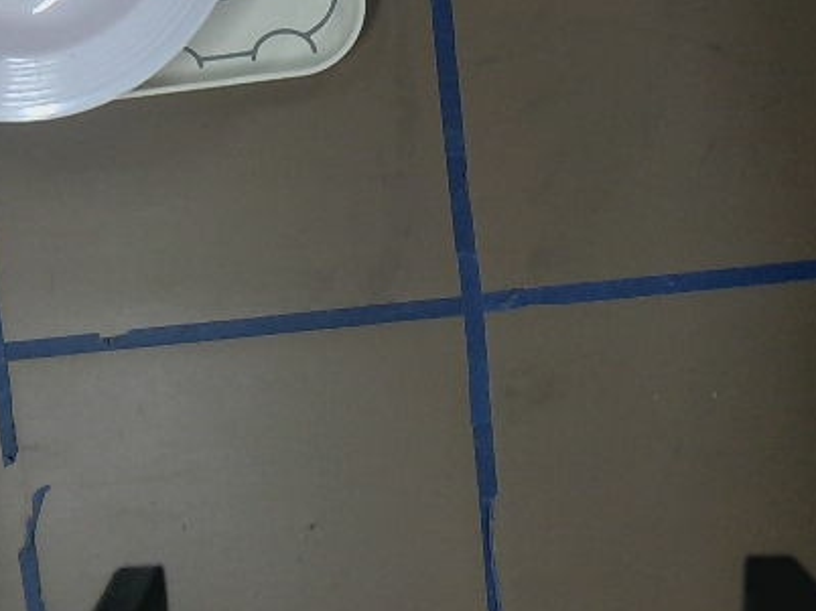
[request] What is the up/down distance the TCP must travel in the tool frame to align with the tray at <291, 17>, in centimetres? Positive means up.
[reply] 13.3
